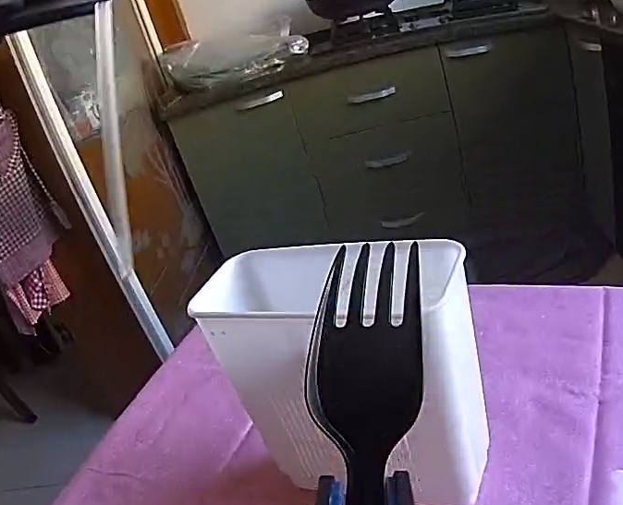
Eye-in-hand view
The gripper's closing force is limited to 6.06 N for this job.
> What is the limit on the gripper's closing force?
The closing force is limited to 6.06 N.
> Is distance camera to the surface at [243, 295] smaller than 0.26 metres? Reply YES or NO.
NO
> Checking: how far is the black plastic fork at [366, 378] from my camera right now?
approx. 0.12 metres
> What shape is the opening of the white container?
A rounded rectangle
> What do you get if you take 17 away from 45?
28
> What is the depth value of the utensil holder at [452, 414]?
approx. 0.27 metres
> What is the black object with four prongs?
A fork
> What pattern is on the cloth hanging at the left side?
The hanging cloth has a checkered pattern.
